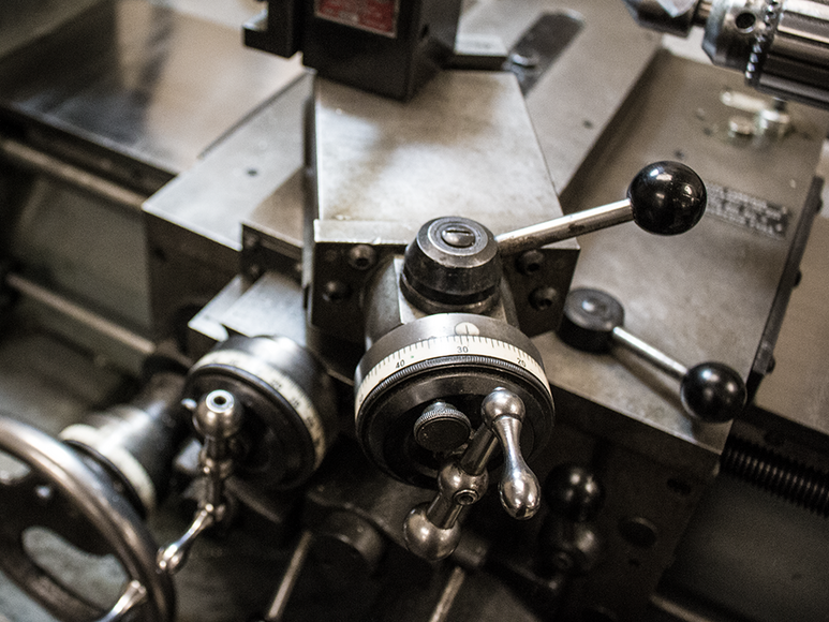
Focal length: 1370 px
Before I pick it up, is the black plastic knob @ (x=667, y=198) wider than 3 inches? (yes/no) no
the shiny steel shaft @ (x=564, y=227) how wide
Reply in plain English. 0.4 inches wide.
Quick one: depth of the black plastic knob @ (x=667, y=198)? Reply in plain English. Looks like 21.5 inches.
